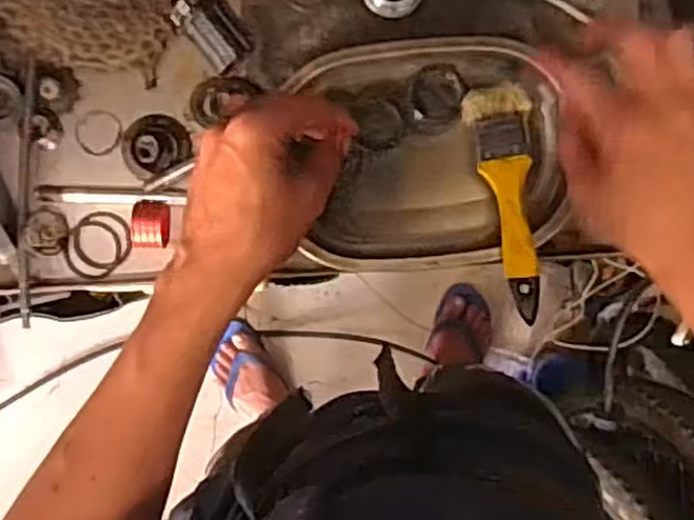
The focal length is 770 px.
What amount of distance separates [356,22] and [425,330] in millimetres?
877

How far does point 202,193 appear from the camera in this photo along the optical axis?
441 mm

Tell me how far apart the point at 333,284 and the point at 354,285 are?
0.137ft

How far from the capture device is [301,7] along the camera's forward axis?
0.576 metres

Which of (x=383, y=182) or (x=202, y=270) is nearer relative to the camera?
(x=202, y=270)

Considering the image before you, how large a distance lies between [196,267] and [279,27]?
23.6cm

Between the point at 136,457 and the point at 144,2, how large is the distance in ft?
1.033

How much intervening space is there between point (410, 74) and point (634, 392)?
65.0 centimetres

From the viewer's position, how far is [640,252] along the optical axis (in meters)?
0.438

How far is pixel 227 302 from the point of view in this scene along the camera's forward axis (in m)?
0.426

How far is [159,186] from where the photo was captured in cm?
55.5

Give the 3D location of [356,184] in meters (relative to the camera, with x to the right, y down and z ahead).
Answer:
(0.007, -0.055, 0.571)

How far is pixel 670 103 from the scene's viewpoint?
42.3 centimetres

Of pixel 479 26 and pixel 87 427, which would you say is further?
pixel 479 26

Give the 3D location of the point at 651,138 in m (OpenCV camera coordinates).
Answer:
(0.165, -0.066, 0.423)

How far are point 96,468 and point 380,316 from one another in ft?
3.347

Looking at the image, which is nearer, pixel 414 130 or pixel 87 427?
pixel 87 427

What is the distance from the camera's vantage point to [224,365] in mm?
1383

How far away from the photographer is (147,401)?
407 mm

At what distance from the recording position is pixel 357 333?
141.3cm

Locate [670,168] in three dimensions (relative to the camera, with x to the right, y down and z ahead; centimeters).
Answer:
(17.6, -4.9, 42.3)
